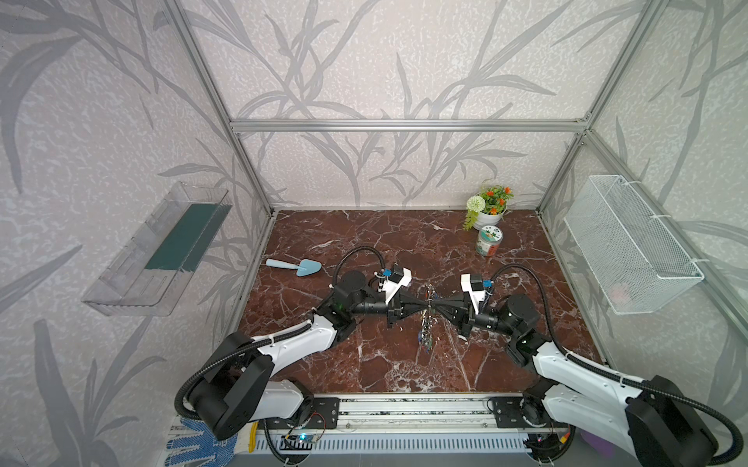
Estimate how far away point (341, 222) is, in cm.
120.5
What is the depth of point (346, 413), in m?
0.763
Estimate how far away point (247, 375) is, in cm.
42.7
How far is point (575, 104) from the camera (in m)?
0.939
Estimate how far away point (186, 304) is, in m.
0.795
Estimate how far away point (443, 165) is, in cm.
113.1
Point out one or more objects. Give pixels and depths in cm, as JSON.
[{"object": "aluminium base rail", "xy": [481, 425], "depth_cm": 74.6}, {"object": "potted artificial flower plant", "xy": [487, 208], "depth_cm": 106.2}, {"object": "white wire mesh basket", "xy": [630, 271], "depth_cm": 79.8}, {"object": "small printed jar", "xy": [489, 237], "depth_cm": 103.5}]
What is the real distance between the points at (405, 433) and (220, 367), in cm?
51.6
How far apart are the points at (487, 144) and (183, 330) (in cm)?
112.8
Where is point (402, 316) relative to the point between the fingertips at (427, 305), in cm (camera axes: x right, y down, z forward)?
-6.1, 2.7, -0.8
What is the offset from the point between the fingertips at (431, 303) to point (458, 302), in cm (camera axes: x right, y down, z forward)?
6.0, -0.9, -3.2
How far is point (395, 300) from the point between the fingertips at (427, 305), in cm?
9.1
